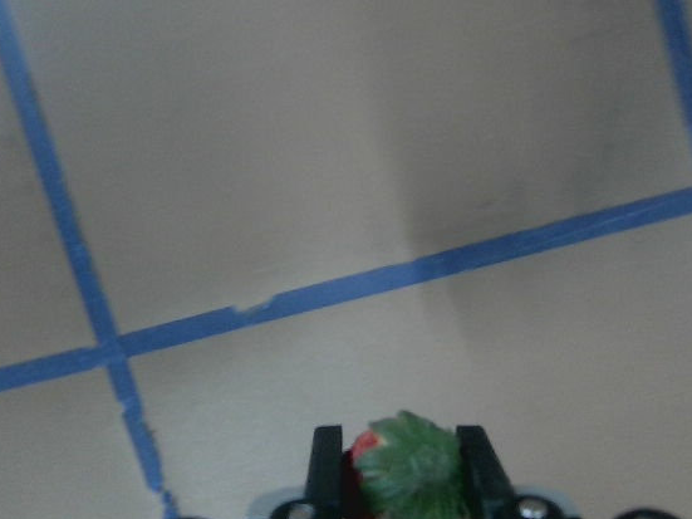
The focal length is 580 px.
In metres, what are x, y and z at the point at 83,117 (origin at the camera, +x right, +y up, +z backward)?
(-0.101, 0.055, -0.225)

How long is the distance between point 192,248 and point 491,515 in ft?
0.504

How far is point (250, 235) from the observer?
227 mm

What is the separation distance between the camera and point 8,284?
23.6 centimetres

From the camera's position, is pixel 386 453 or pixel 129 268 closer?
pixel 386 453

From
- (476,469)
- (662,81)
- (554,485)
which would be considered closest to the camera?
(476,469)

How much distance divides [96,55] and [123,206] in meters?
0.058

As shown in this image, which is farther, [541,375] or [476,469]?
[541,375]

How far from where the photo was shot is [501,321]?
226 mm

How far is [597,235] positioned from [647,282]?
2.7 centimetres

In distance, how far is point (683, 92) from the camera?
0.210 m

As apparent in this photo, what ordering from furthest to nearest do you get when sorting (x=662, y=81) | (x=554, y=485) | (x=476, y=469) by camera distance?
1. (x=554, y=485)
2. (x=662, y=81)
3. (x=476, y=469)

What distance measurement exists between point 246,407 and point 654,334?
16.2 centimetres

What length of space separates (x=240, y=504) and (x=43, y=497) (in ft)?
0.275

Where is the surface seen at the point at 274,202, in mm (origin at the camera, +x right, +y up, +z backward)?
(-28, 22, -225)

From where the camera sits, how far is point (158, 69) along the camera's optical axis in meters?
0.221

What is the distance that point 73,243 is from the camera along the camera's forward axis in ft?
0.760

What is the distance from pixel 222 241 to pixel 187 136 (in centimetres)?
4.2

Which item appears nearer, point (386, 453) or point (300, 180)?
point (386, 453)

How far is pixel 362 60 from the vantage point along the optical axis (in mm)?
216

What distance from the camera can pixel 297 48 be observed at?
0.217 meters

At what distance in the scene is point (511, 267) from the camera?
223 mm

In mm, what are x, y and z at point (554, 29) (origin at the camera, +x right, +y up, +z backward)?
(76, 84, -210)
